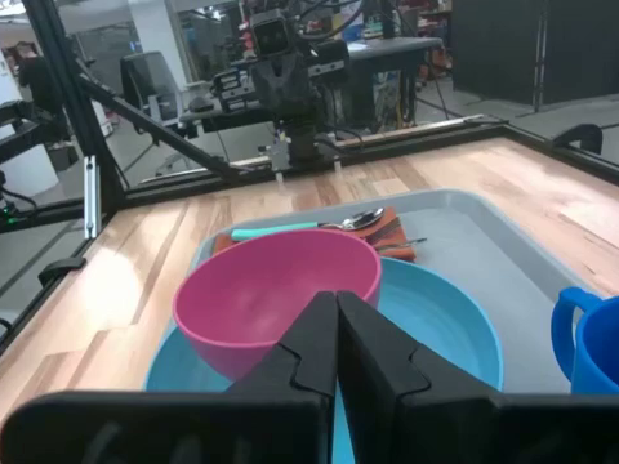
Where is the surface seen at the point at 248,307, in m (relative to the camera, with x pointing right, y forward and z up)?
(-0.050, 0.339, -0.061)

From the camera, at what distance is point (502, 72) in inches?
148.41

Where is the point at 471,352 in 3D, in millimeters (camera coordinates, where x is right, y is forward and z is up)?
(113, 297, -85)

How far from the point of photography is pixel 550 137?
671 millimetres

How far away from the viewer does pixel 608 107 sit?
11.537ft

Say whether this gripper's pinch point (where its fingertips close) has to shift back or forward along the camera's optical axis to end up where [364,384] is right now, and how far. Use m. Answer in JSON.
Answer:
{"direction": "back", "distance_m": 0.033}

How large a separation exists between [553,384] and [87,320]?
43.7 centimetres

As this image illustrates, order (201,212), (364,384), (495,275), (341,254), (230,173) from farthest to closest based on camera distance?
(230,173) > (201,212) > (495,275) > (341,254) > (364,384)

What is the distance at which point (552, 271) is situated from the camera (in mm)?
377

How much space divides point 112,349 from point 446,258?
0.346 m

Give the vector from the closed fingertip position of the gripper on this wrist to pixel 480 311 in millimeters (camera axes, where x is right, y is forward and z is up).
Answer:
(116, 194, -38)

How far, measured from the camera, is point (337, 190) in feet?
2.188

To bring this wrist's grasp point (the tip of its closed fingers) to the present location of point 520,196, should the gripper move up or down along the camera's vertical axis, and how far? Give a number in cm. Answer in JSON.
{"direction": "up", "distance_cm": 6.4}

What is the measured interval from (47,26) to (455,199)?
2.143 feet

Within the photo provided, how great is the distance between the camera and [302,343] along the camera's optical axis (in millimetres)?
74

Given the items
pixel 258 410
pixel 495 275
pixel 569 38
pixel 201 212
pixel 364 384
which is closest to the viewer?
pixel 258 410

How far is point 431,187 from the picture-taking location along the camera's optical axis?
2.013ft

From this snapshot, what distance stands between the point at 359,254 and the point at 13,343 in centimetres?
38.0

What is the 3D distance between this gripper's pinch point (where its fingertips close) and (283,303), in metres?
0.241

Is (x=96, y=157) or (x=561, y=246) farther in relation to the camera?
(x=96, y=157)

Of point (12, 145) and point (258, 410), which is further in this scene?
point (12, 145)

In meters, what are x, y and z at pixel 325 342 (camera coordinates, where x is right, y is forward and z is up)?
(0.003, 0.075, -0.020)

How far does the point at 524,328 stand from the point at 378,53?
108.9cm

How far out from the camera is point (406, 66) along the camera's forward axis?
1.248 metres

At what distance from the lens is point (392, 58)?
1231mm

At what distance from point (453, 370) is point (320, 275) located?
0.279 m
